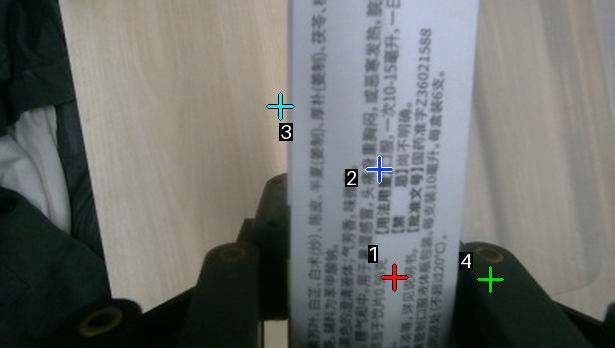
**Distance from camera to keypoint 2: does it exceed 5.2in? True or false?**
False.

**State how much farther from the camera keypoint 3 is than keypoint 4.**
Roughly 7.7in.

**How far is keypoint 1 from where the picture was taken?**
Roughly 2.5in.

